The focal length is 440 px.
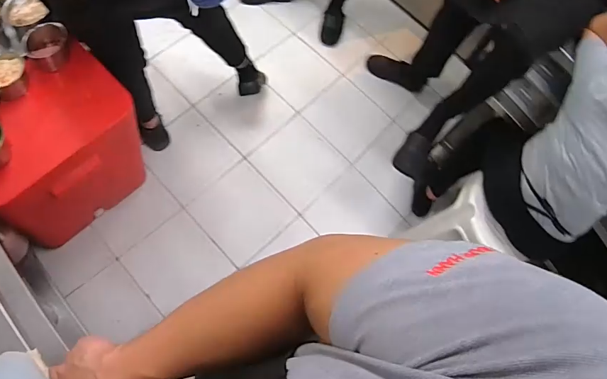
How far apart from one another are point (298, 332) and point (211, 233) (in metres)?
1.234

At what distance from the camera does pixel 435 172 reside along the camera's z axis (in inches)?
66.42

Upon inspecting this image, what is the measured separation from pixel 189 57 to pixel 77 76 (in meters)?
0.708

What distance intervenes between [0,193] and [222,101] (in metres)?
1.015

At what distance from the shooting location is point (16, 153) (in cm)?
91.4

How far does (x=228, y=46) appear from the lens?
1.435 meters

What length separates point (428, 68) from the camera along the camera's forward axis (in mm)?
1788

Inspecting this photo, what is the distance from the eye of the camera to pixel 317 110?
178.7cm

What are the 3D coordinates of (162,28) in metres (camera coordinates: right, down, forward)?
(-0.640, -0.759, 1.866)

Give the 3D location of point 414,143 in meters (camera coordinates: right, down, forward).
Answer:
(0.377, -0.141, 1.420)

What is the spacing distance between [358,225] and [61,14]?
4.094ft

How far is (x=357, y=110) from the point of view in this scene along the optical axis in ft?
5.978

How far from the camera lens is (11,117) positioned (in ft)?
3.191

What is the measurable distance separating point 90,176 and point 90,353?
0.834 m

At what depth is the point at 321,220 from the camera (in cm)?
164.6

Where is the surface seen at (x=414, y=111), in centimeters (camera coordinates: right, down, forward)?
(51.1, -32.9, 189.9)

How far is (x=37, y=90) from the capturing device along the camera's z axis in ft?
3.354
